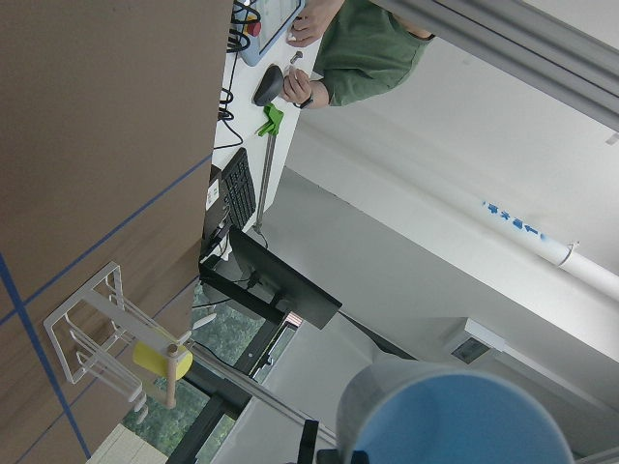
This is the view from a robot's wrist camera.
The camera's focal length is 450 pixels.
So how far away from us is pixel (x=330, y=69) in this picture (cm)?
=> 147.9
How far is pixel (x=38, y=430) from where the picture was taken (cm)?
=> 78.6
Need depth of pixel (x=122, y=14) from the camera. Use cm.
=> 44.5
